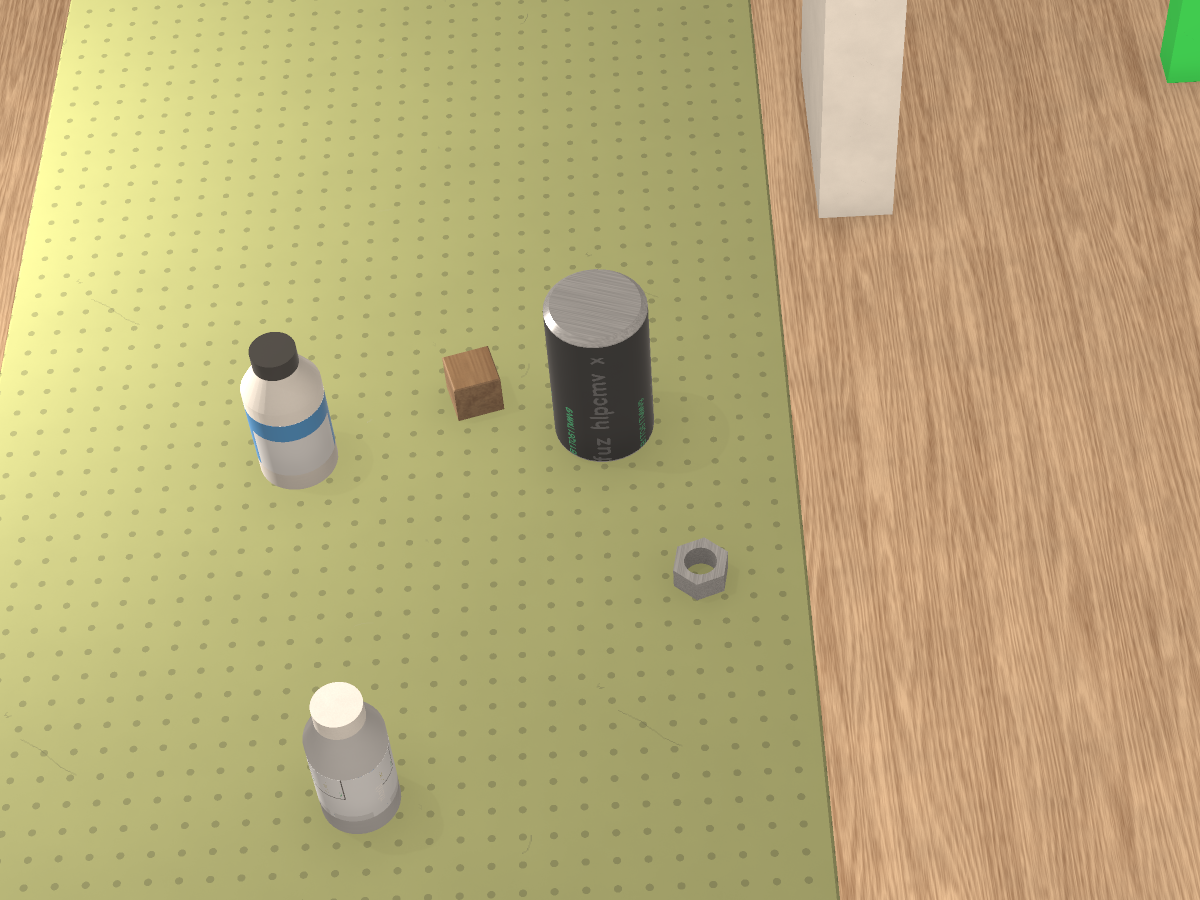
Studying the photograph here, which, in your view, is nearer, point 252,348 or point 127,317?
point 252,348

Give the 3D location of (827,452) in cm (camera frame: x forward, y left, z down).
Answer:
(238.4, -23.9, 0.3)

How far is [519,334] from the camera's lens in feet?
5.143

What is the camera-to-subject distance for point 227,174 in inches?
66.27

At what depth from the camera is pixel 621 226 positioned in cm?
162.8

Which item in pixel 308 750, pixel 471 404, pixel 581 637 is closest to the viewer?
pixel 308 750

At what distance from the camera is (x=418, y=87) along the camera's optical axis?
5.684ft

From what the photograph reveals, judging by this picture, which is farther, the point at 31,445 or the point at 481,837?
the point at 31,445

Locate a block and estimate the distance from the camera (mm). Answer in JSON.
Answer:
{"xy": [473, 383], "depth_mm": 1499}

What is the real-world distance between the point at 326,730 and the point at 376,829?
0.100 meters

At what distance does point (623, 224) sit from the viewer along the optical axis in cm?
162.9

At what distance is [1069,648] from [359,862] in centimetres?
108.1

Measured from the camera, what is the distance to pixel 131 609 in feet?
4.717

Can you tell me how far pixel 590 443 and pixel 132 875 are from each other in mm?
398

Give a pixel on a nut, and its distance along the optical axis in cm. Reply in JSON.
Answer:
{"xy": [700, 556], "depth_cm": 143.1}

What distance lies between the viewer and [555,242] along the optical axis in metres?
1.621

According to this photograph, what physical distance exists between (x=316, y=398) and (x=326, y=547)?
9.7 centimetres

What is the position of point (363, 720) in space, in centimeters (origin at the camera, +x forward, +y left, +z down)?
(126.6, 13.2, 15.1)

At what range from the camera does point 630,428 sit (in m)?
1.469
